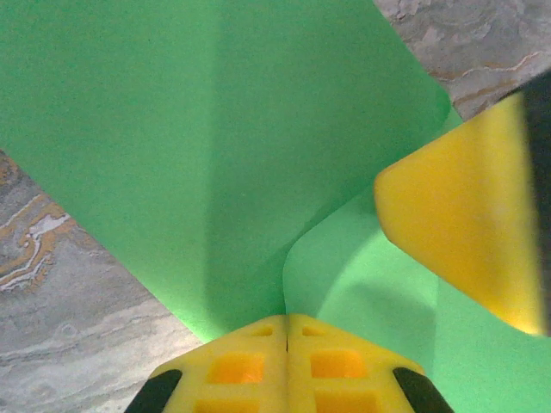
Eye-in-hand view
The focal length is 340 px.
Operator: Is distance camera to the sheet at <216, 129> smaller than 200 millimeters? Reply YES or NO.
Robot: YES
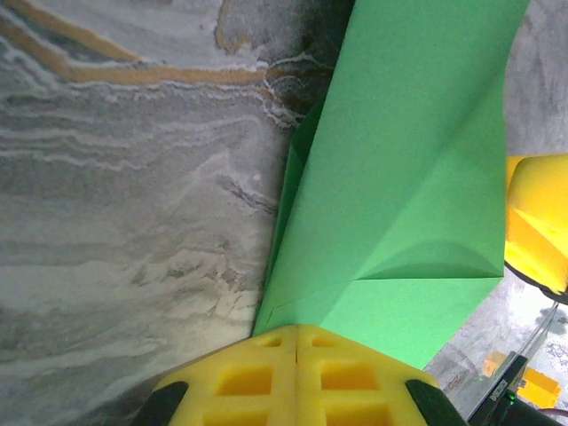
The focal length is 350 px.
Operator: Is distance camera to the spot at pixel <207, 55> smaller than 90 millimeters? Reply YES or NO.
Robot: YES
